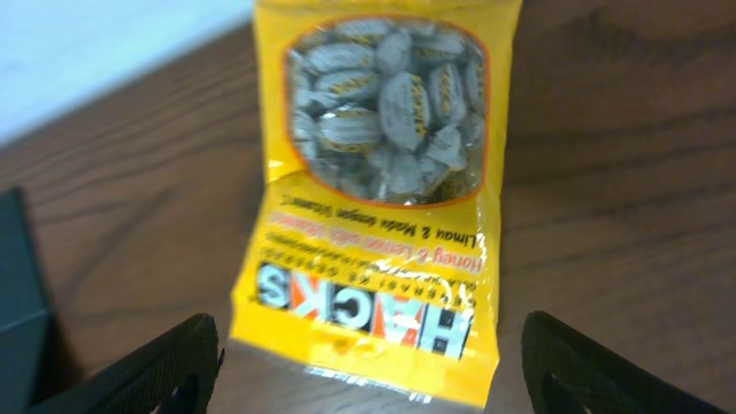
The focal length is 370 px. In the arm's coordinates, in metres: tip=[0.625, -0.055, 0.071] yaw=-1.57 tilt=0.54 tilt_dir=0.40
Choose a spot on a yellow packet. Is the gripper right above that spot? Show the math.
Yellow packet: pixel (366, 291)
Spot straight below the gripper: (395, 304)
Gap right in the picture ~ -0.011 m
Gap up in the picture ~ 0.004 m
Picture right, in the arm's axes = (cos(yaw), sin(yaw)) = (cos(-1.57), sin(-1.57)) = (0.001, -1.000)
Picture up, in the arm's axes = (-sin(yaw), cos(yaw)) = (1.000, 0.001)
Move = gap right * picture right + gap up * picture up = -0.011 * (0.001, -1.000) + 0.004 * (1.000, 0.001) = (0.004, 0.011) m
Target = tip + move = (0.625, -0.055) + (0.004, 0.011) = (0.629, -0.044) m
Length of the move = sqrt(0.004**2 + 0.011**2) = 0.012 m
Lined up (within 0.02 m)? 0.012 < 0.02, so yes
